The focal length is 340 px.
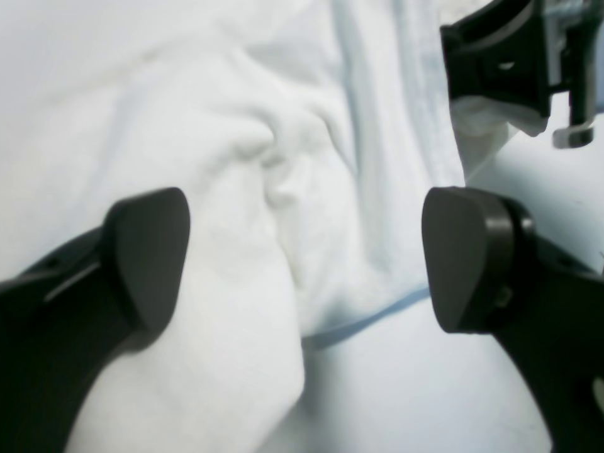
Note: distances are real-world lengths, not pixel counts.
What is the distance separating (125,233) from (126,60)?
0.415ft

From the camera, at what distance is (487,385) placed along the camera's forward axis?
18.7cm

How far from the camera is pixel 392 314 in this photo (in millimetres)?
180

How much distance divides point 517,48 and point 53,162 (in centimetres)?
22.4

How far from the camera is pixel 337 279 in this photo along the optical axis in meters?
0.165

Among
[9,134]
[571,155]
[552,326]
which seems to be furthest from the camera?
[571,155]

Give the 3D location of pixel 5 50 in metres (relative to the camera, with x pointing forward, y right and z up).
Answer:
(0.153, -0.129, 0.077)

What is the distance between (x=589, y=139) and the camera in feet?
0.448

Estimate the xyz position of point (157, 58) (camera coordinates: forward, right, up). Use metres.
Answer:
(0.168, -0.069, 0.081)

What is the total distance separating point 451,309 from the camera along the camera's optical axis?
0.082 m

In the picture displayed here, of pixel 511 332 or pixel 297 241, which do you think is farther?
pixel 297 241

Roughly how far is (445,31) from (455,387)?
0.203m

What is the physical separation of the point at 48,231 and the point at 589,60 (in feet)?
0.756

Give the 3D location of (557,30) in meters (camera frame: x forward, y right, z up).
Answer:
(0.151, 0.117, 0.090)

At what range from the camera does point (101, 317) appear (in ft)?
0.249

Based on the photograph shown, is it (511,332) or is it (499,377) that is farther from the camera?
(499,377)

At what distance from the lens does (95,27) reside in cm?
16.9

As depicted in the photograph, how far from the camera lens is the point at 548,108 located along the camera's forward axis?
7.18 inches

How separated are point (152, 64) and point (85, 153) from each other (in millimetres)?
55

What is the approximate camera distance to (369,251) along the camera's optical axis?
0.170m

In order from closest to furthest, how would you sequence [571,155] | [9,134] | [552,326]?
[552,326], [9,134], [571,155]

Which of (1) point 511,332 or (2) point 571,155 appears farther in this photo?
(2) point 571,155

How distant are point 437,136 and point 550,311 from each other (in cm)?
13.3
